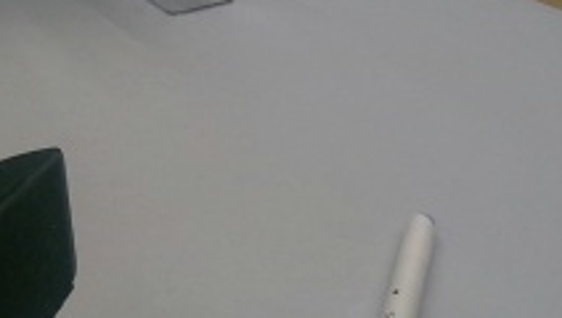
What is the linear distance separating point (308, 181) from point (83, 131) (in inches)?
4.84

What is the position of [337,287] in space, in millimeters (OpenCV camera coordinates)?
(22, 49, 224)

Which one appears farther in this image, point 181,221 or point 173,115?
point 173,115

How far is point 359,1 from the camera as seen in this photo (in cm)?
47.9

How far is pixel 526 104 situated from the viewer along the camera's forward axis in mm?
348

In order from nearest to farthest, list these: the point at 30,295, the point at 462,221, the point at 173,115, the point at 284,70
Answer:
the point at 30,295
the point at 462,221
the point at 173,115
the point at 284,70

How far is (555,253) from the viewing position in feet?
0.803

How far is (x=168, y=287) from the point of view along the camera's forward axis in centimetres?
22.0

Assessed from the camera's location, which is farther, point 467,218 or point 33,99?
point 33,99

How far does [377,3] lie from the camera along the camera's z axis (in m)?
0.476

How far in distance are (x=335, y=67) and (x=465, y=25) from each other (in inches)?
5.37

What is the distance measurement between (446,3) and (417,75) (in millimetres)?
140

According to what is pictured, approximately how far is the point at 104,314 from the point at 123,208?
5.9 cm

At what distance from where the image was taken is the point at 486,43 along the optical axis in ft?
1.370

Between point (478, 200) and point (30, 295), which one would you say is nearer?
point (30, 295)

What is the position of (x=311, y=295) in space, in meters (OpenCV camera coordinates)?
(0.011, 0.051, 0.220)

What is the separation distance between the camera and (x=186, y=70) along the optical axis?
1.199ft

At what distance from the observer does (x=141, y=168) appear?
28.1cm

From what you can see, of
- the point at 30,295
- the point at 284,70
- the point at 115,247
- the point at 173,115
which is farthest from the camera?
the point at 284,70

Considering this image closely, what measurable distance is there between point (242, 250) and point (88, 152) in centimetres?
10.3

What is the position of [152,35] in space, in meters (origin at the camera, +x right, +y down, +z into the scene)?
(-0.091, -0.088, 0.406)

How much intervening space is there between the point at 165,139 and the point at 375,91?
0.439 ft

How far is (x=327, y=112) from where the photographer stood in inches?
13.04
